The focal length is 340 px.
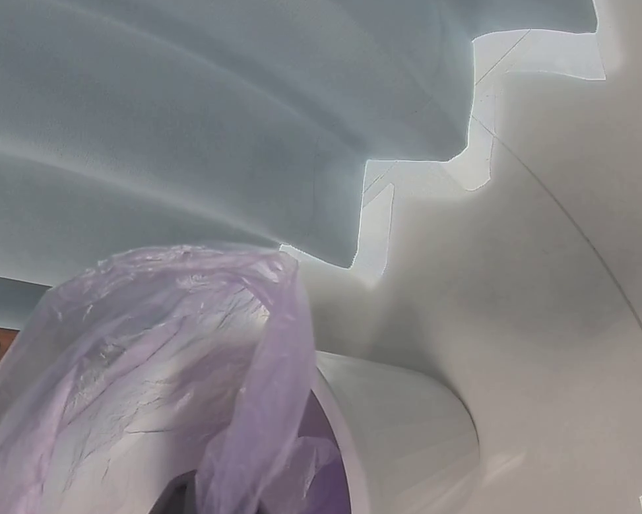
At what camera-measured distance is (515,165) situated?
0.35 meters

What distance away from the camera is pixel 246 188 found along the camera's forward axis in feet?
1.00

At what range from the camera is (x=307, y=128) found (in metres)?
0.35

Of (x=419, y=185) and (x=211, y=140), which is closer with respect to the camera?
(x=211, y=140)

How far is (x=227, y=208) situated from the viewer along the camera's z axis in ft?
0.95

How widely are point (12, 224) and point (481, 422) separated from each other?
0.53 metres

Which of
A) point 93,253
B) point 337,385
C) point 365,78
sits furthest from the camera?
point 93,253

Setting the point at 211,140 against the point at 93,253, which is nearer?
the point at 211,140

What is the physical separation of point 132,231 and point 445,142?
14.25 inches

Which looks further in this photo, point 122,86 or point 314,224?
point 314,224

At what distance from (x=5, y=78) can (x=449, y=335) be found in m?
0.45

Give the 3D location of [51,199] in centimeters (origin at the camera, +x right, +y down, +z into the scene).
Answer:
(-29.0, -7.4, 29.9)

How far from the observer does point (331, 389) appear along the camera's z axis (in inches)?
5.83

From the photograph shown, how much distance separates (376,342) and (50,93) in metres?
0.41

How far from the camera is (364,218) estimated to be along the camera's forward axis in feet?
1.55

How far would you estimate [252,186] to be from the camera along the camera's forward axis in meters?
0.31

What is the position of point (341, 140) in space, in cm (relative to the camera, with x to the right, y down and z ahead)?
(2.6, -13.0, 38.8)

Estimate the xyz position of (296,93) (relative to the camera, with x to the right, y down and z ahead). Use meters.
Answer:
(-0.017, -0.154, 0.315)

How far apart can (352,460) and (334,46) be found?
265mm

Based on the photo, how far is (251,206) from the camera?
30.9 centimetres

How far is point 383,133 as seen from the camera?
0.35m

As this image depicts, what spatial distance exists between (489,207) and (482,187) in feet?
0.08

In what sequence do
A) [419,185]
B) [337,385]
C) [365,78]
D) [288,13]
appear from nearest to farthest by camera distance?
[337,385] → [288,13] → [365,78] → [419,185]
